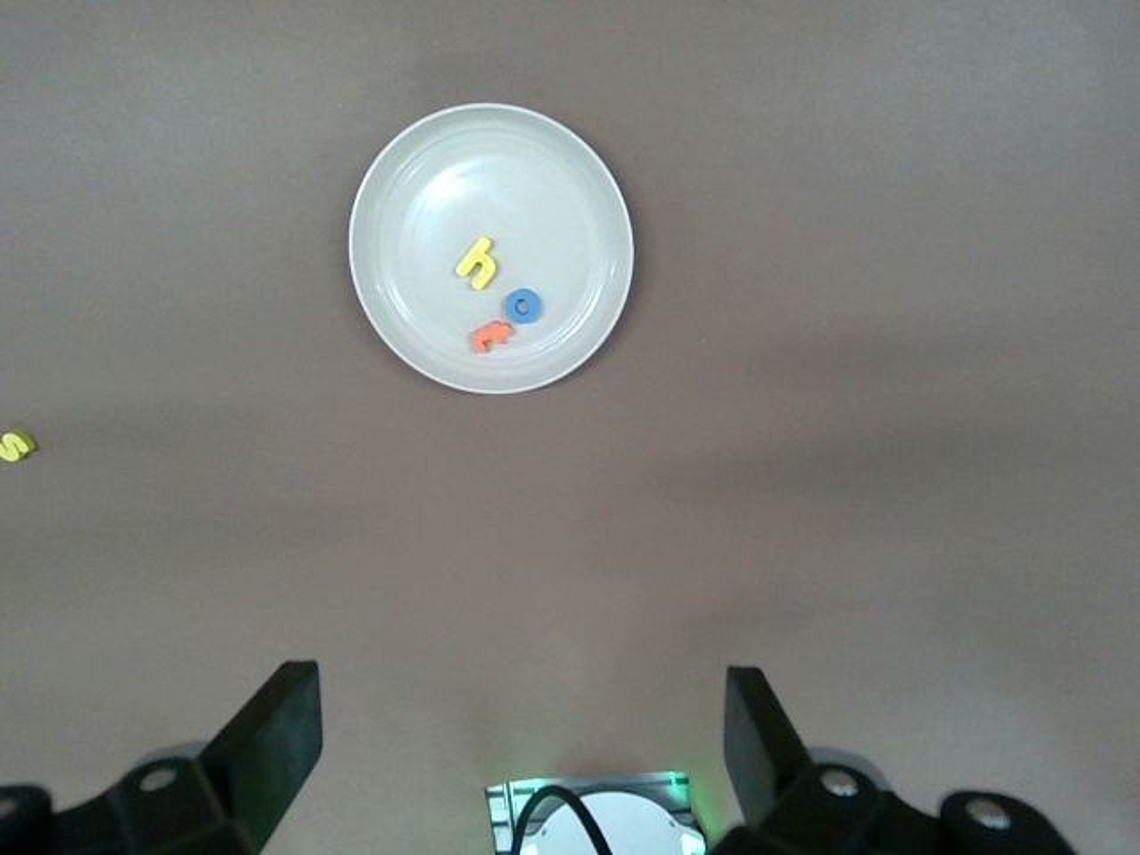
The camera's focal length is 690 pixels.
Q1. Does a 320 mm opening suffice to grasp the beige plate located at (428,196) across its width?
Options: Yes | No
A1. Yes

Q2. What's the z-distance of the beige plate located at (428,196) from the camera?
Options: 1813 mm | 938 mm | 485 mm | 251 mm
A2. 485 mm

